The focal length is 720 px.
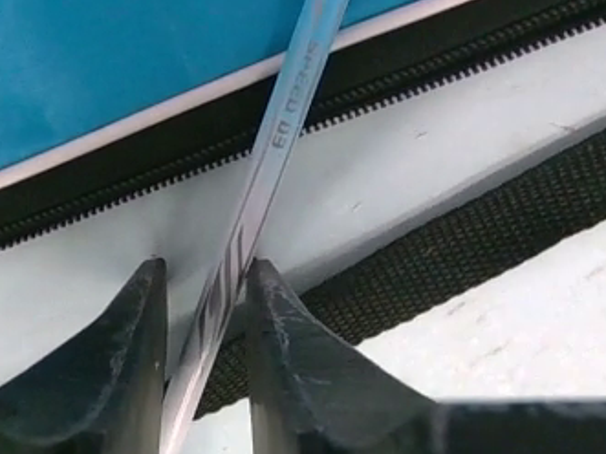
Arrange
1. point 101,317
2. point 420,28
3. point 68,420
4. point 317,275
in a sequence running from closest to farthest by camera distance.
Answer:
1. point 68,420
2. point 101,317
3. point 420,28
4. point 317,275

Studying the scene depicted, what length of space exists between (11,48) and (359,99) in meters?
0.06

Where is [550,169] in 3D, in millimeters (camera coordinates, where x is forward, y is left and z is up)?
(151, -50, 12)

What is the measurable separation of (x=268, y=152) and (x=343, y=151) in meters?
0.02

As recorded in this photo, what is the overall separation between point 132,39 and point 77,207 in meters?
0.04

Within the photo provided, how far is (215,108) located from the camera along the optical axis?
0.432 ft

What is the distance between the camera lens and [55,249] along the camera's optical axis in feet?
0.47

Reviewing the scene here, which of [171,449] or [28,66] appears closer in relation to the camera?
[28,66]

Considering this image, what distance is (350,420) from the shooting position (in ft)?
0.24

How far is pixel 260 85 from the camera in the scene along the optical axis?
13.1 centimetres

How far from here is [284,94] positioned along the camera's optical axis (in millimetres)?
128

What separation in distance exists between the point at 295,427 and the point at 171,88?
0.235 feet

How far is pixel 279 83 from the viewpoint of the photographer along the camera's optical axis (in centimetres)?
12.8

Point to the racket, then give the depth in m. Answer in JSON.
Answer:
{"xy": [326, 26], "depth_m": 0.123}

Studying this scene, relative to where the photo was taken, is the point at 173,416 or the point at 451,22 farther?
the point at 173,416

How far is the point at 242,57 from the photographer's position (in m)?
0.13

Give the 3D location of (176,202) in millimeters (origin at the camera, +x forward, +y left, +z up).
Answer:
(142, 25, 5)

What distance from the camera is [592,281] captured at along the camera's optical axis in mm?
165
